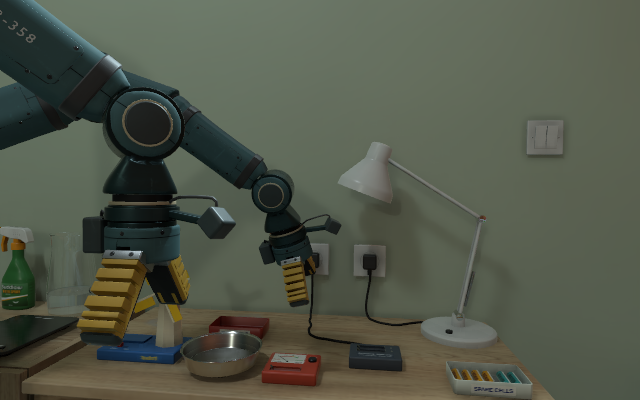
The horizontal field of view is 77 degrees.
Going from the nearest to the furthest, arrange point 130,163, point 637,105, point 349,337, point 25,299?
point 130,163 < point 349,337 < point 637,105 < point 25,299

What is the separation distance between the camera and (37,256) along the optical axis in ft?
3.895

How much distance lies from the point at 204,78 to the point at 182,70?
6.8 centimetres

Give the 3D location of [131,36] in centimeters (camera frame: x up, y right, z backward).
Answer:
(45.8, -52.8, -113.6)

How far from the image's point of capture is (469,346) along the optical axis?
0.869 meters

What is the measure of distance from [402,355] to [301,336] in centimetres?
23.4

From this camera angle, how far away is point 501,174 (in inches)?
40.68

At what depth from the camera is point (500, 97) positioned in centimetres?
102.9

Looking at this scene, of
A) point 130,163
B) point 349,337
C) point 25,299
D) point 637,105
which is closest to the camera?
point 130,163

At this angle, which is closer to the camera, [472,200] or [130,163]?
[130,163]

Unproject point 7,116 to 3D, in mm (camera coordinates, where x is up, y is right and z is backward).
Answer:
(123, -459, -596)

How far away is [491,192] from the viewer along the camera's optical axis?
1.037 metres

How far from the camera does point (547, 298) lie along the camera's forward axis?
102.9cm

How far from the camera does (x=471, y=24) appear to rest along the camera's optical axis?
1032mm

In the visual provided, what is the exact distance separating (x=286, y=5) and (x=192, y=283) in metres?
0.802

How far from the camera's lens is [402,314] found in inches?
42.18

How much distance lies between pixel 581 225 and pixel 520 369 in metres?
0.488

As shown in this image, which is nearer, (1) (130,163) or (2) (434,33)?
(1) (130,163)

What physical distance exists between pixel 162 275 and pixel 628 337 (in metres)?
1.129

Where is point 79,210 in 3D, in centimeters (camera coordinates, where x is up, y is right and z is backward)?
(-3.0, -69.3, -116.8)

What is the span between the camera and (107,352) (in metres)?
0.786

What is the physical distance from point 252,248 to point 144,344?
37.6 cm

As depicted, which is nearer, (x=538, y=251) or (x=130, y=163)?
(x=130, y=163)
